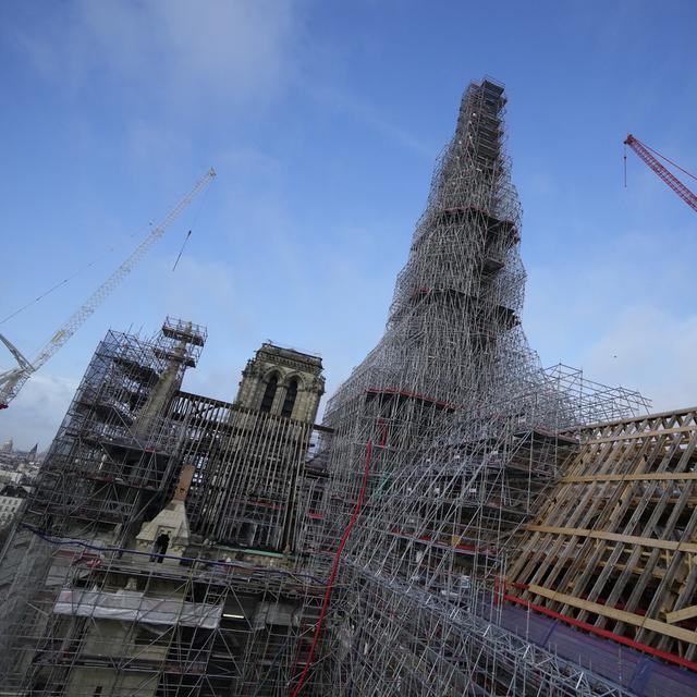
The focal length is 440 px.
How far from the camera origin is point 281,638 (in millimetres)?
20516

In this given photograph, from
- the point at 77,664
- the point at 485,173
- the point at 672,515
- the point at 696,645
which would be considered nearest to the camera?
the point at 696,645

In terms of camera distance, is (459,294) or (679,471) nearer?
(679,471)

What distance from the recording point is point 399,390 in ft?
83.1

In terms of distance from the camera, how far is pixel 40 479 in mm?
23734

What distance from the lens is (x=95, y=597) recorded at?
55.3ft

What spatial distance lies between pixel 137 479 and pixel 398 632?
1682 cm

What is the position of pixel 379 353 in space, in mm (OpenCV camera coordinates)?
(2176, 344, 30812)

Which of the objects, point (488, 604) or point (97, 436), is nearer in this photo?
point (488, 604)

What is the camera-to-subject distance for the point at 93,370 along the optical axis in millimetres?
27156

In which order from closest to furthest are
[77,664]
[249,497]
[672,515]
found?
[672,515], [77,664], [249,497]

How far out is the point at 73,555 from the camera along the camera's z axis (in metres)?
18.7

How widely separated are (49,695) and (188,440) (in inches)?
583

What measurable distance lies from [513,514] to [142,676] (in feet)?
52.1

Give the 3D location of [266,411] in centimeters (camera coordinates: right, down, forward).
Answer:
(-667, 508, 3566)

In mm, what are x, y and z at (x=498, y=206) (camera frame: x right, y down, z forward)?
(12064, -11450, 35406)

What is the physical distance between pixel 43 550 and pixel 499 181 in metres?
39.7

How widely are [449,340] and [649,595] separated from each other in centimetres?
1857

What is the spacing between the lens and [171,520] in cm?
2238

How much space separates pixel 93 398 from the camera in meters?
25.7

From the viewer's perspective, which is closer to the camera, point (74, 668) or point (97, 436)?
point (74, 668)

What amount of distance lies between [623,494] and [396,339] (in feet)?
60.5

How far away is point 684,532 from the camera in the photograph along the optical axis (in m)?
10.6
